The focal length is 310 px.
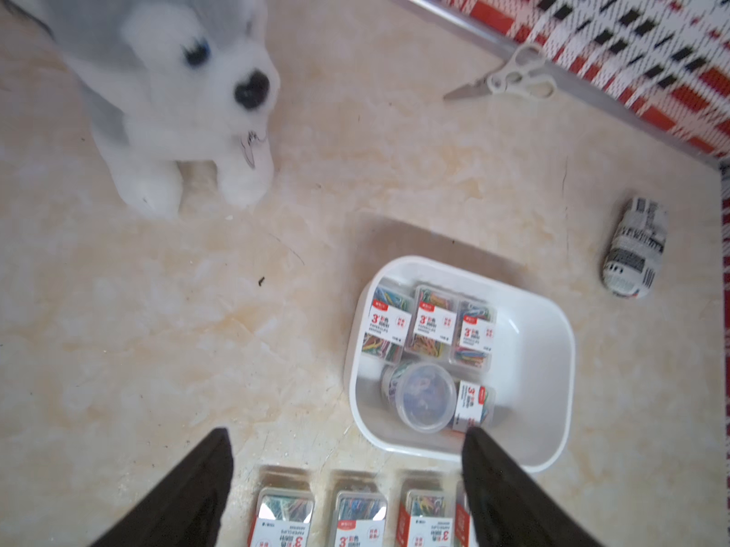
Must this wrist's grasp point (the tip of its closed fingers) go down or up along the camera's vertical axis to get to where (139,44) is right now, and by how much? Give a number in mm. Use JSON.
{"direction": "up", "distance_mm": 140}

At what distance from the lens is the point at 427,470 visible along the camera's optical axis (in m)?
0.346

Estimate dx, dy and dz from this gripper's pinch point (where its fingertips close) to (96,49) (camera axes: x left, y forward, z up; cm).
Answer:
(10.7, 2.6, 13.8)

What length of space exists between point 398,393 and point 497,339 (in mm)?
165

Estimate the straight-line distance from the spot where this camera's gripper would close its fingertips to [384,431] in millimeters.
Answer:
208

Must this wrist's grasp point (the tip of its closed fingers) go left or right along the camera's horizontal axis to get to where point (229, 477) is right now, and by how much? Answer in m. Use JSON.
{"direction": "left", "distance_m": 0.036}

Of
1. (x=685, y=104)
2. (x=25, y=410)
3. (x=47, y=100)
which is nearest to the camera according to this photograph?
(x=25, y=410)

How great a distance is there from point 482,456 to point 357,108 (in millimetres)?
363

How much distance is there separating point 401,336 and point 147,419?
24.7cm

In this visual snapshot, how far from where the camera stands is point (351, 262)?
34.2cm

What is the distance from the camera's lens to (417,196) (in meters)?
0.379

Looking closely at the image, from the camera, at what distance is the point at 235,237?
0.992 ft

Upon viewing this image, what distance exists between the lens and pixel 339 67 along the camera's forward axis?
36.1 cm

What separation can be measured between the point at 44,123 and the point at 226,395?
28.4 centimetres

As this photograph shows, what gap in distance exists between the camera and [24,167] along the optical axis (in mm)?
248

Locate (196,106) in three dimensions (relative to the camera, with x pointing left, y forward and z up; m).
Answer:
(0.089, 0.155, 0.082)

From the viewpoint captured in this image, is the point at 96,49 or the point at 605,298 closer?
the point at 96,49

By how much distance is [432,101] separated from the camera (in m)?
0.401

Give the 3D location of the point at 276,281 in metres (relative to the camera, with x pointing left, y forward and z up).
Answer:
(0.092, 0.312, -0.008)

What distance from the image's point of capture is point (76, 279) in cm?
25.4

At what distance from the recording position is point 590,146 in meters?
0.492

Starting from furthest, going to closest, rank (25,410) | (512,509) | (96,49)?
(25,410) → (96,49) → (512,509)

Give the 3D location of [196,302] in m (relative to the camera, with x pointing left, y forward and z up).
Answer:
(0.162, 0.285, -0.026)

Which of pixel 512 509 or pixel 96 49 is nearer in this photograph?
pixel 512 509

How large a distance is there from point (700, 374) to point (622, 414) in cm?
18.4

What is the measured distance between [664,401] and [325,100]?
62.4 centimetres

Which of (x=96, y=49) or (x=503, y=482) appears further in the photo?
(x=96, y=49)
